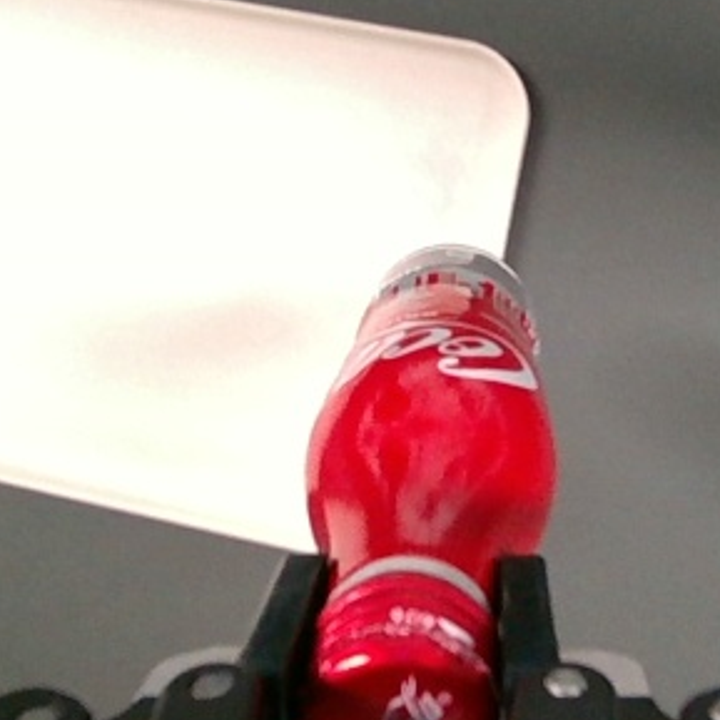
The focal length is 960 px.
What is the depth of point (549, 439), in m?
0.20
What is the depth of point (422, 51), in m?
0.48
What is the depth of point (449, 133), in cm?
47.9
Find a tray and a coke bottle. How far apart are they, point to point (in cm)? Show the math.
Tray: pixel (98, 255), depth: about 50.3 cm
Coke bottle: pixel (427, 464), depth: about 17.1 cm
Difference in the image plane: about 19.0 cm
Depth difference = 50.3 - 17.1 = 33.2 cm
Total distance = sqrt(difference in the image plane^2 + depth difference^2) = sqrt(19.0^2 + 33.2^2) = 38.3 cm
